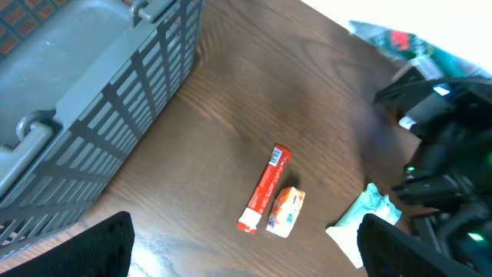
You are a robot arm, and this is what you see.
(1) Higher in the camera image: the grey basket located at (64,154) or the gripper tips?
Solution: The grey basket located at (64,154) is higher in the camera image.
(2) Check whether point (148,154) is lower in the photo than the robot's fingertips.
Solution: No.
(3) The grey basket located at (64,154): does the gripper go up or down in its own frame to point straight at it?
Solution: It's down in the gripper's frame.
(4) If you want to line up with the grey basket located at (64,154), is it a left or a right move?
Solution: Left.
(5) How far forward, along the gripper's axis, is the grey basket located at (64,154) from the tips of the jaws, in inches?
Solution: Around 4.1 in to go.
